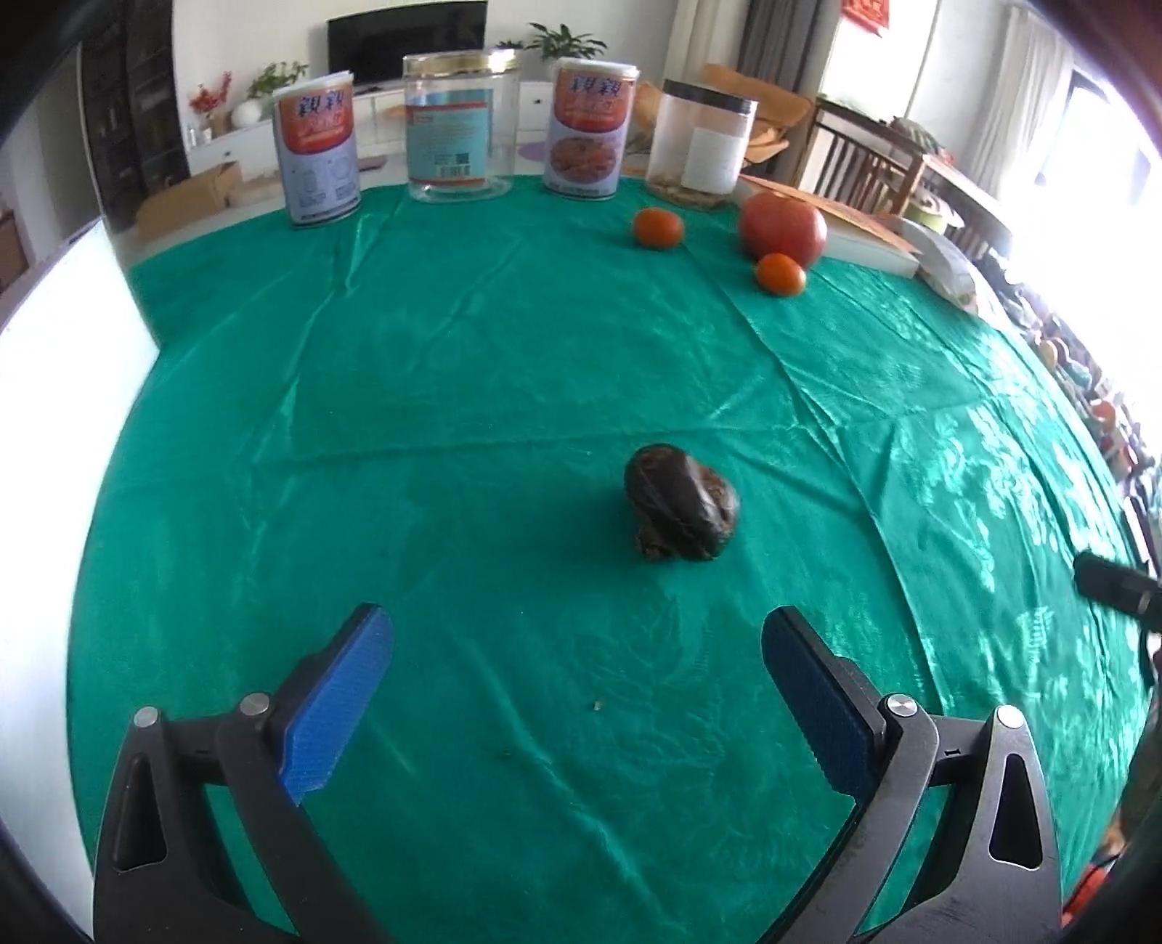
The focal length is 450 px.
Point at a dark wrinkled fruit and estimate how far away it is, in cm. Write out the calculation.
Location: (681, 503)
Opposite edges: (681, 449), (681, 559)
Size in the image = 559 - 449 = 110 px
True size: about 3.3 cm
Distance = focal length * true size / size in the image = 450 * 3.3 / 110 = 13.5 cm
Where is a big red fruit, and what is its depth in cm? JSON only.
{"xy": [783, 227], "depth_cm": 25.0}
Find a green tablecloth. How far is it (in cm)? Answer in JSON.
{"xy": [451, 407], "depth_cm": 16.9}
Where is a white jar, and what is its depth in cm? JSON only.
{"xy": [699, 146], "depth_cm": 28.5}
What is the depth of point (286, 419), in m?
0.156
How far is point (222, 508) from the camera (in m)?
0.130
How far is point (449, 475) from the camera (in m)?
0.152
